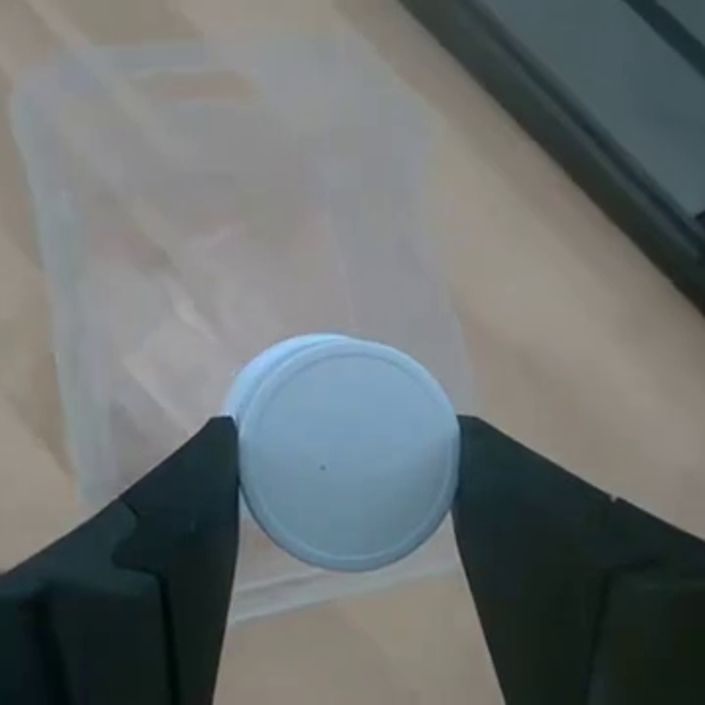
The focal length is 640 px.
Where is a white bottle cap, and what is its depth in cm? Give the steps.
Pixel: (337, 408)
Opposite edges: (321, 335), (376, 566)
Size in pixels = √((376 - 321)² + (566 - 335)²) = 237 px
Physical size ≈ 3.6 cm
Distance = focal length × physical size / size in pixels = 640 × 3.6 / 237 = 9.7 cm
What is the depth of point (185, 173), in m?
0.302
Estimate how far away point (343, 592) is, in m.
0.273
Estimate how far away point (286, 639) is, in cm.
26.5
